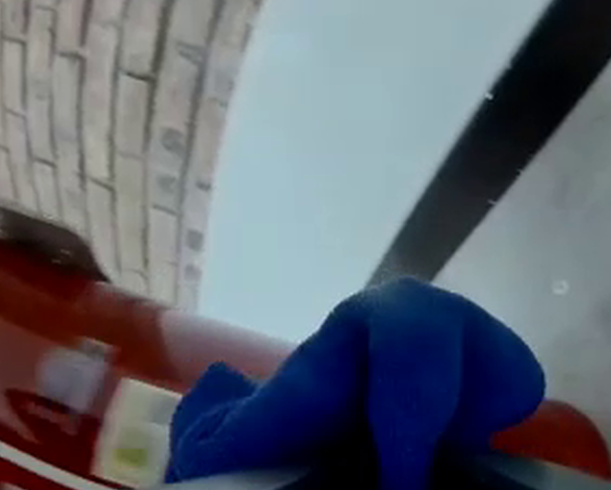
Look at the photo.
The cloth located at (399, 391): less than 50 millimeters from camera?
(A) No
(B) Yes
A

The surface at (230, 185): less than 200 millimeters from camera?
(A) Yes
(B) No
B

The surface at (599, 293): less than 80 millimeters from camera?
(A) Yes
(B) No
B

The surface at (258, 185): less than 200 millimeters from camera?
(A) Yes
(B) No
B

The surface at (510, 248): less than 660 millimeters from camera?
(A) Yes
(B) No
A

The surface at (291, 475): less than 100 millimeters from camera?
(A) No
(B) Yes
B

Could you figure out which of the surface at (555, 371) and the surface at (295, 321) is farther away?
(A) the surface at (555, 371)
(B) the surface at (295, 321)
B

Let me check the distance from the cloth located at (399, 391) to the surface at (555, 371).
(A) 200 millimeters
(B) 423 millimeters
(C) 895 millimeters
A

